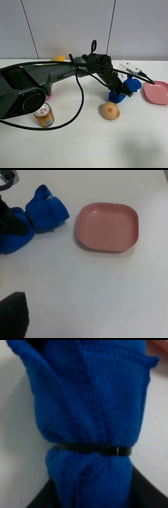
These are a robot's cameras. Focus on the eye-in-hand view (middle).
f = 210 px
[INFO] L/R of the cloth near column 43, row 214 w.r.t. gripper: Left.
[INFO] viewer distance to the cloth near column 43, row 214: 450 millimetres.
[INFO] TCP advance needed to reach the plate near column 107, row 226: 404 millimetres.
